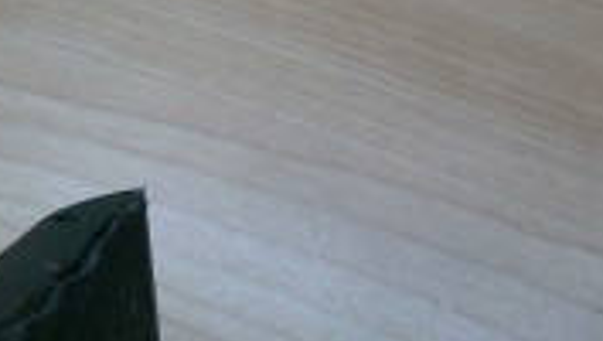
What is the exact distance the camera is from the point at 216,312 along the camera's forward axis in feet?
0.435

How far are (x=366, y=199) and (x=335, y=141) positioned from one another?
0.014m

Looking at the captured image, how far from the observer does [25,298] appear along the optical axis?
0.070 metres

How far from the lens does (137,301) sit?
9.2cm

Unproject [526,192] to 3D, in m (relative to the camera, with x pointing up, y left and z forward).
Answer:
(-0.004, -0.041, 0.131)

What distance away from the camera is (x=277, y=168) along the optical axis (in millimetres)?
143

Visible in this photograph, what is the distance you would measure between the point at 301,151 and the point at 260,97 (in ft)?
0.051

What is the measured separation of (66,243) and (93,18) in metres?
0.097

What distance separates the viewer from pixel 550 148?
0.134m

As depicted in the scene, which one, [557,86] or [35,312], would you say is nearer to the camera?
[35,312]

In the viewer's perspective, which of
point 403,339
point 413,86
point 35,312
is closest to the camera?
point 35,312

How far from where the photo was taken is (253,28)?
0.520 feet

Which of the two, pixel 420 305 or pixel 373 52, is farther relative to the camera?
pixel 373 52

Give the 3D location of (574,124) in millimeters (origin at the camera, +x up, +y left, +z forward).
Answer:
(9, -52, 135)

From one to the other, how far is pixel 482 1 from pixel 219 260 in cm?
7.4

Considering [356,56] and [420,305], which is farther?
[356,56]

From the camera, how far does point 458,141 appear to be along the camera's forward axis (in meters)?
0.138

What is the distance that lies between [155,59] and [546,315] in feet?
0.308

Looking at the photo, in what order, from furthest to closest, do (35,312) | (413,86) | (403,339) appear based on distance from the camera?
(413,86), (403,339), (35,312)

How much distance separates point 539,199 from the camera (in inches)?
5.11

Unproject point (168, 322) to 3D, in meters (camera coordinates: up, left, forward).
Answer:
(-0.027, 0.023, 0.134)

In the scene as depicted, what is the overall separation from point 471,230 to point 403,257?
0.013 meters

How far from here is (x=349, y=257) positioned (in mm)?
132
